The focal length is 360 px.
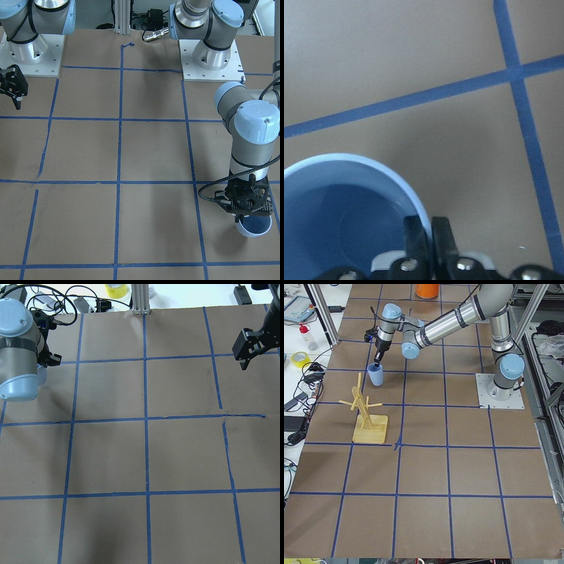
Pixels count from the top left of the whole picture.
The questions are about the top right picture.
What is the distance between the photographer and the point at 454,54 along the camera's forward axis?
0.902 feet

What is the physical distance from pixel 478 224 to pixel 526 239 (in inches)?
1.33

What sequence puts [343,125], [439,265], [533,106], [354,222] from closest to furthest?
[439,265] < [354,222] < [533,106] < [343,125]

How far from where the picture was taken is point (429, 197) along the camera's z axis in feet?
0.88

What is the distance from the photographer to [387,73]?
0.933 ft

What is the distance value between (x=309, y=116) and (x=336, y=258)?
12.5 centimetres

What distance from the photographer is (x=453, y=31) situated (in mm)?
277

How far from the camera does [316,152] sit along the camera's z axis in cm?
29.1

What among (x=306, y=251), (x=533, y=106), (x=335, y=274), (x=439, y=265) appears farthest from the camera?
(x=533, y=106)

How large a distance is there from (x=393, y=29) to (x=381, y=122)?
0.245 ft

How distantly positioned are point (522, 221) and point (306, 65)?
0.21 meters

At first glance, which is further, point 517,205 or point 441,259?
point 517,205

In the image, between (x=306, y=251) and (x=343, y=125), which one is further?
(x=343, y=125)

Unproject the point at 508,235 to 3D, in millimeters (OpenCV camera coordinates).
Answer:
(60, 68, 255)

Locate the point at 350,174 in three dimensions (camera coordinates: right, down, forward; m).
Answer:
(-0.040, 0.018, 0.192)

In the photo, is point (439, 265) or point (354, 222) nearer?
point (439, 265)

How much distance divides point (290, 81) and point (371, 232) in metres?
0.15

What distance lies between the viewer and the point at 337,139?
0.29 metres

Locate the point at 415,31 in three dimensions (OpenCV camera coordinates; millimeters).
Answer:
(-7, -84, 283)

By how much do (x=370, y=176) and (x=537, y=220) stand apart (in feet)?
0.42

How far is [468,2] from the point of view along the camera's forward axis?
0.906 ft

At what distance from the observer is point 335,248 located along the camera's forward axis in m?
0.23

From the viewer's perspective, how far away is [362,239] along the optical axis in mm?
239
